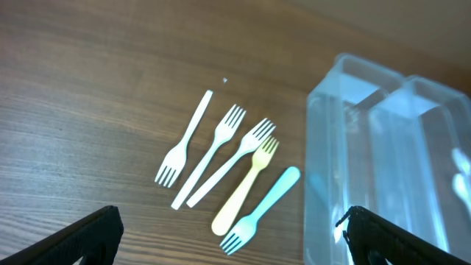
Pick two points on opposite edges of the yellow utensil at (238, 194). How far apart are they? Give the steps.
Physical span: about 16.6 cm
Edges: (215, 234), (273, 137)
Apparent span = sqrt((273 - 215)^2 + (234 - 137)^2) = 113 px
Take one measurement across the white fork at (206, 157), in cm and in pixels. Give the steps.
Physical span: about 17.9 cm
Edges: (173, 207), (240, 108)
Apparent span = sqrt((240 - 173)^2 + (207 - 108)^2) = 120 px
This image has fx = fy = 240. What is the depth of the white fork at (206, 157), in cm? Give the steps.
Distance = focal length * physical span / apparent span = 240 * 17.9 / 120 = 35.8 cm
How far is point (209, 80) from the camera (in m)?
0.39
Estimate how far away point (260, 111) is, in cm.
39.4
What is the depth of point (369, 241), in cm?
8.0
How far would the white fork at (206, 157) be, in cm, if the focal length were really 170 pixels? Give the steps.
Distance = focal length * physical span / apparent span = 170 * 17.9 / 120 = 25.4 cm
